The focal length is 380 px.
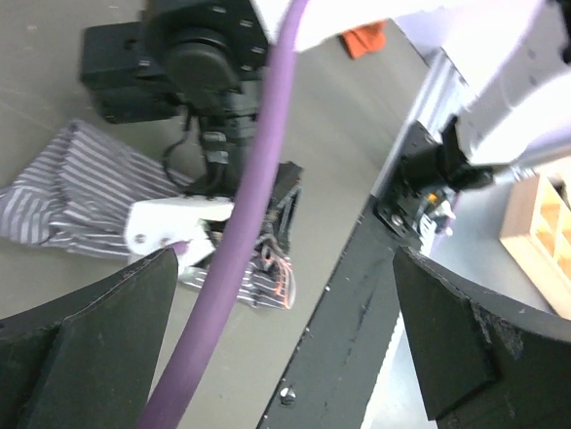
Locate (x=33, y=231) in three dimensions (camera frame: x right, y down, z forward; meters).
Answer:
(-0.190, 0.013, 0.283)

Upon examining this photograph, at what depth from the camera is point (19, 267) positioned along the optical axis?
0.274m

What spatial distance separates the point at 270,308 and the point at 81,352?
1.037 feet

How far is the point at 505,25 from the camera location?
63.5 centimetres

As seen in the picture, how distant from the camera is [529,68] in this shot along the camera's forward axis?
29.2 cm

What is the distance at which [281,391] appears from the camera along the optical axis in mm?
376

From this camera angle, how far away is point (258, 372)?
367 mm

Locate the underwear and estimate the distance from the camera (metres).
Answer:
(57,203), 0.296 metres

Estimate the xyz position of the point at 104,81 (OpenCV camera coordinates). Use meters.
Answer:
(-0.118, -0.087, 0.243)

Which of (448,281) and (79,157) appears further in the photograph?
(79,157)

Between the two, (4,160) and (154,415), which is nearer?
(154,415)

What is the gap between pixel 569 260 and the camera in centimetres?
69.9

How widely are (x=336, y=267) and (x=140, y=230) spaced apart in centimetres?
27.0

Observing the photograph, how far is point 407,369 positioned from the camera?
1.561ft

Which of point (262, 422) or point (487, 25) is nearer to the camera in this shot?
point (262, 422)

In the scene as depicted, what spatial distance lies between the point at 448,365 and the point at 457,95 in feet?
2.351

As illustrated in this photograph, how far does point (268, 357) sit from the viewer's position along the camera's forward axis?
1.237ft

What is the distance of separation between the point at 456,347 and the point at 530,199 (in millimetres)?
724
